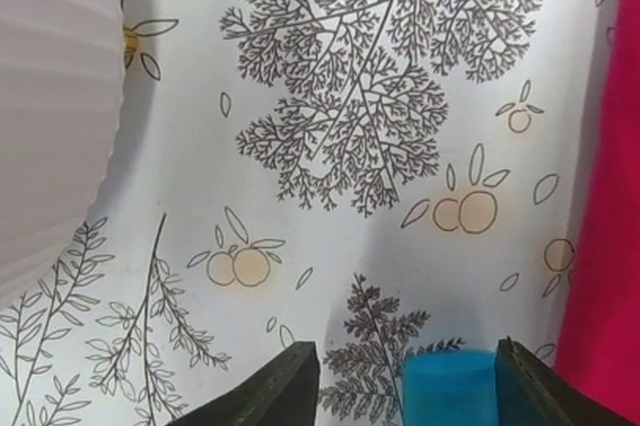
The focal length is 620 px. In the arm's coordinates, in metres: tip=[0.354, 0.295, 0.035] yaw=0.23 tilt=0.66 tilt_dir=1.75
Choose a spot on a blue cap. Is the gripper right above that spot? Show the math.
Blue cap: at (452, 422)
Going straight down, the gripper lands at: (403, 335)
Offset right in the image ≈ 0.011 m
Offset up in the image ≈ -0.017 m
Image right, in the arm's axes = (cos(yaw), sin(yaw)) = (cos(0.23), sin(0.23)) = (0.974, 0.228)
Image up, in the arm's axes = (-sin(yaw), cos(yaw)) = (-0.228, 0.974)
Move = offset right × image right + offset up × image up = 0.011 × (0.974, 0.228) + (-0.017) × (-0.228, 0.974) = (0.015, -0.014) m
Target = tip + move = (0.354, 0.295) + (0.015, -0.014) = (0.369, 0.281) m
Length of the move = √(0.015² + (-0.014)²) = 0.021 m
Lined up (within 0.02 m)? 0.021 ≥ 0.02, so no
